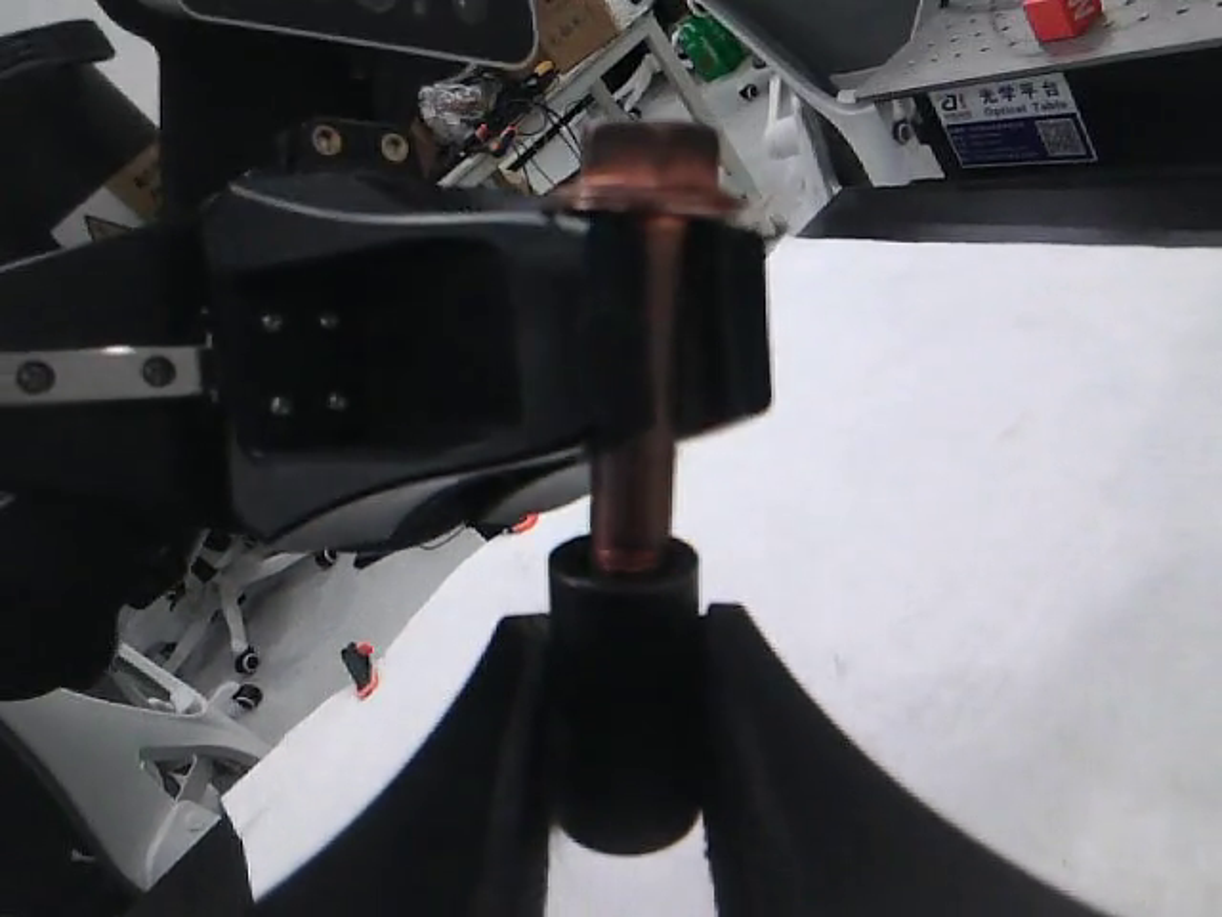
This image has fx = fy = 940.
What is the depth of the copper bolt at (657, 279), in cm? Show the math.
Actual span ≈ 3.8 cm
Edge pixels: (646, 124), (673, 486)
Span in pixels = sqrt((673 - 646)^2 + (486 - 124)^2) = 363 px
Depth = focal length * actual span / span in pixels = 940 * 3.8 / 363 = 9.8 cm
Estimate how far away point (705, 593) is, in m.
0.501
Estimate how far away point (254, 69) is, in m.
0.183
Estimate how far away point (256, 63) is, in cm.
18.3
